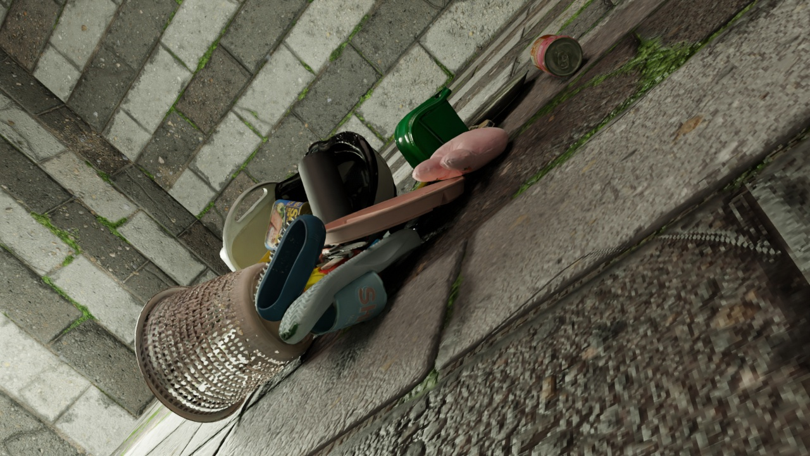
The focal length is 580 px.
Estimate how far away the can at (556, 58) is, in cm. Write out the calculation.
Opposite edges: (530, 55), (583, 55)
Physical size parallel to the image plane ≈ 8.1 cm
Apparent size = 583 - 530 = 53 px
Distance from the camera = focal length * physical size / apparent size = 580 * 8.1 / 53 = 88.6 cm
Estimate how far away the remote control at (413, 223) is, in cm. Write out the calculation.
Opposite edges: (388, 231), (440, 207)
Physical size parallel to the image plane ≈ 8.4 cm
Apparent size = sqrt((440 - 388)^2 + (231 - 207)^2) = 57 px
Distance from the camera = focal length * physical size / apparent size = 580 * 8.4 / 57 = 85.5 cm
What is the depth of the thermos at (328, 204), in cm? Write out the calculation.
Opposite edges: (302, 158), (329, 244)
Physical size parallel to the image plane ≈ 14.9 cm
Apparent size = sqrt((329 - 302)^2 + (244 - 158)^2) = 90 px
Distance from the camera = focal length * physical size / apparent size = 580 * 14.9 / 90 = 96.0 cm
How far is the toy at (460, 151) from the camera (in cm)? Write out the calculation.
Opposite edges: (414, 179), (506, 133)
Physical size parallel to the image plane ≈ 14.4 cm
Apparent size = sqrt((506 - 414)^2 + (179 - 133)^2) = 103 px
Distance from the camera = focal length * physical size / apparent size = 580 * 14.4 / 103 = 81.1 cm
